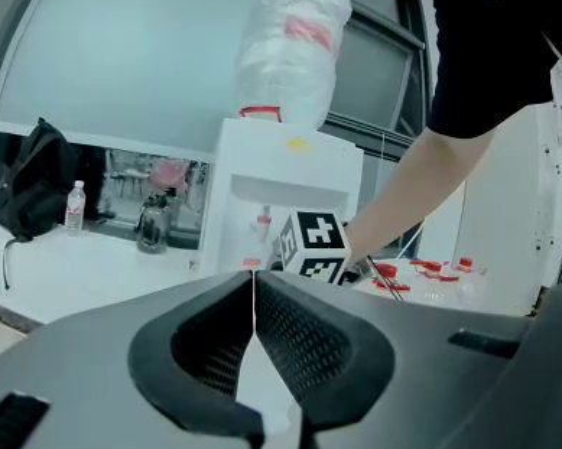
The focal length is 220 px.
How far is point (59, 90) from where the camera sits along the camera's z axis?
626mm

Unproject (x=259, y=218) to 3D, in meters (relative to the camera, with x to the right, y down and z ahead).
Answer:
(-0.039, -0.010, 0.400)

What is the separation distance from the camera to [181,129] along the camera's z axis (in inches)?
35.51

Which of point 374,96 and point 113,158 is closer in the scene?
point 113,158

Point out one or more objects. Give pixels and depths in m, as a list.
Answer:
- large upturned bottle (291, 45): 0.385 m

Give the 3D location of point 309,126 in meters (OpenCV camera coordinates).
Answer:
(0.072, -0.225, 0.472)

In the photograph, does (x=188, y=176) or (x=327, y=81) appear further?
(x=188, y=176)

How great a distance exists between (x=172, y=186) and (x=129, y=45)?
31.31 inches

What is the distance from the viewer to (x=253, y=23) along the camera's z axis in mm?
399

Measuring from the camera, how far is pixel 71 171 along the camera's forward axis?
0.667m

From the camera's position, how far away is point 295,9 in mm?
360

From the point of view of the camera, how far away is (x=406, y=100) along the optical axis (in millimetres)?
1258

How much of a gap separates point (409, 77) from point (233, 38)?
4.086 feet

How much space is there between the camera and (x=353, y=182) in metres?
0.471

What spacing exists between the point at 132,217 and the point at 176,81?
2.398 feet

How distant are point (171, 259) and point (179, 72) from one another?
88.5cm

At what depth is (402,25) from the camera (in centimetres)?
110.1

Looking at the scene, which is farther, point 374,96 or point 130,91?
point 374,96
